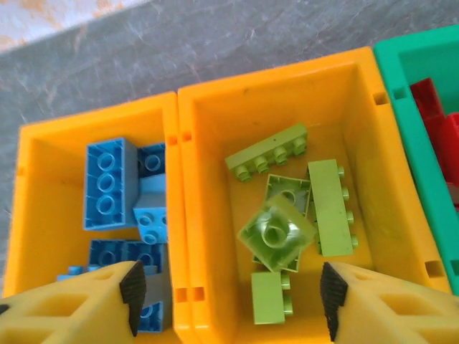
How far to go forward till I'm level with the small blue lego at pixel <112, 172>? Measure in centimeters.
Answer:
Approx. 11.3 cm.
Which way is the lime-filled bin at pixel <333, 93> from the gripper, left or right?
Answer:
Right, I think.
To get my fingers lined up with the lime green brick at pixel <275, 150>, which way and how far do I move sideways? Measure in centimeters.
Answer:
About 3.1 cm to the right, I think.
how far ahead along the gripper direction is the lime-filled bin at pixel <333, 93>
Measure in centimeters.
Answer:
Approx. 11.9 cm.
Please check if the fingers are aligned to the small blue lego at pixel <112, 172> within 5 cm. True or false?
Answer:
False
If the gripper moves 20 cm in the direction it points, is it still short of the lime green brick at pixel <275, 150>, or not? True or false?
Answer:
False
